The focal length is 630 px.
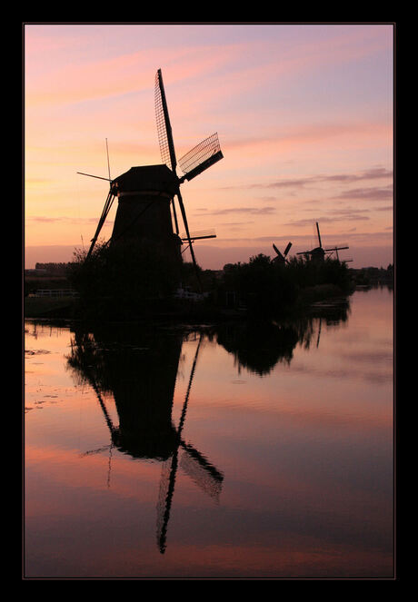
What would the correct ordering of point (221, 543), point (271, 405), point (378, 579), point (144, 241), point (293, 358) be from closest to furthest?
point (378, 579), point (221, 543), point (271, 405), point (293, 358), point (144, 241)

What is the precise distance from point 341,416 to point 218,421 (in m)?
2.53

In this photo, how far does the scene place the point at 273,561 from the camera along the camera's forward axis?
6379mm

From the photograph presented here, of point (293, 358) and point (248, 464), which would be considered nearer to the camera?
point (248, 464)

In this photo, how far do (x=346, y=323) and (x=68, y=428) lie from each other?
1095 inches

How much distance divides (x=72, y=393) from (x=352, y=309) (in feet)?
133

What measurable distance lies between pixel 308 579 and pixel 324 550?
3.94 feet

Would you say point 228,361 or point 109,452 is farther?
point 228,361

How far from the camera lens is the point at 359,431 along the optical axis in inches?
454

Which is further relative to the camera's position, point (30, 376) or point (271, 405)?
point (30, 376)

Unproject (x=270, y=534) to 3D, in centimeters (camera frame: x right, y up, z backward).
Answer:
(68, -259, -699)

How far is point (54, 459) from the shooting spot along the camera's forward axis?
9.84 metres

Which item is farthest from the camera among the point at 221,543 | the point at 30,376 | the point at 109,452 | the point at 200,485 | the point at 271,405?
the point at 30,376

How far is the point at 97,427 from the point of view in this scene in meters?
11.8

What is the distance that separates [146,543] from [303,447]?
428 cm

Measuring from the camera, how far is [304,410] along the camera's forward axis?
43.4 ft

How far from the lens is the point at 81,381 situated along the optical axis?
17016 millimetres

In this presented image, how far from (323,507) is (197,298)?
3307 cm

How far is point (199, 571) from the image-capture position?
6.19m

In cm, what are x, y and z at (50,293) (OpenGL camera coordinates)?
(-1310, 60, -5206)

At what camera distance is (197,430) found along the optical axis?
457 inches

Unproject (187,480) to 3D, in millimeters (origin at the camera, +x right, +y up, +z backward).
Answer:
(-298, -2513, -8805)

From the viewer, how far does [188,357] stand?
22.0 meters
